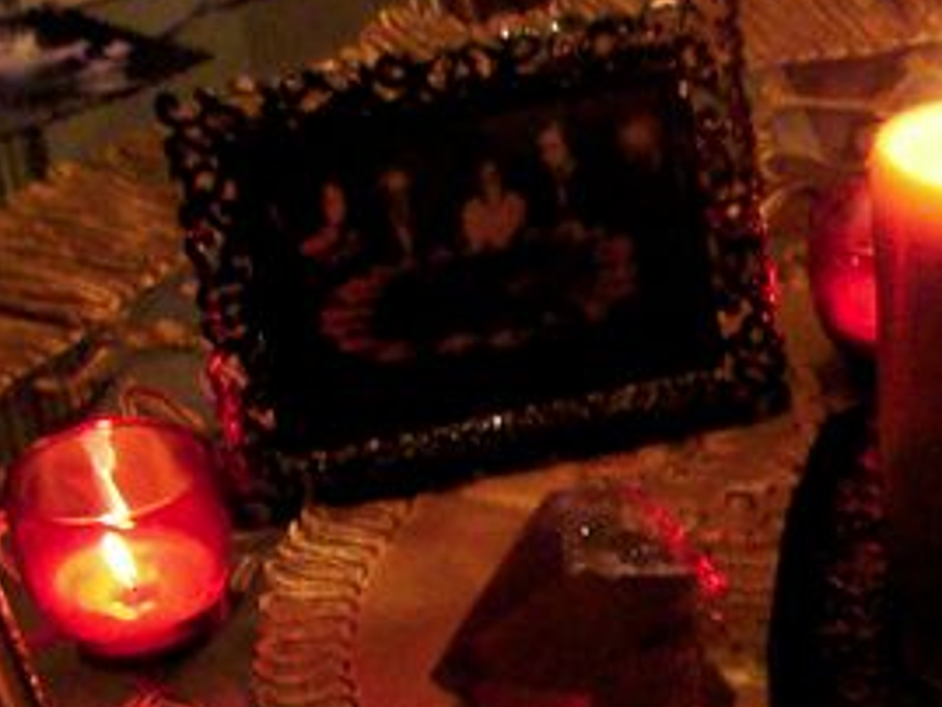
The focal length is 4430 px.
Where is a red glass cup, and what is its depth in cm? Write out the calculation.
Location: (120, 533)
Edges: (57, 432), (183, 642)
Size in pixels = √((183 − 57)² + (642 − 432)²) = 245 px
True size ≈ 7.5 cm
Depth = focal length × true size / size in pixels = 4430 × 7.5 / 245 = 135.6 cm
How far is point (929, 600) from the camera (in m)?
1.298
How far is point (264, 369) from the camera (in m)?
1.391
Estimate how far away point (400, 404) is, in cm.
141.5
